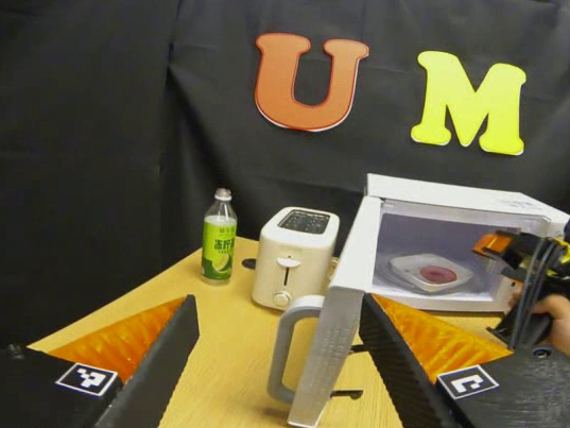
- What's the depth of the white toaster located at (295,254) in this frame, in inches?
= 20.7
- What's the distance to the green-labelled bottle located at (219,251) from the camera position, in inches?
= 23.8
- How much distance separates the camera from the white microwave located at (465,216), in inches?
= 20.3
- Estimate depth: pixel (500,169). (Unit: inches)
= 31.5
- Which is the far one, pixel (56,200) or pixel (294,89)?
= pixel (294,89)
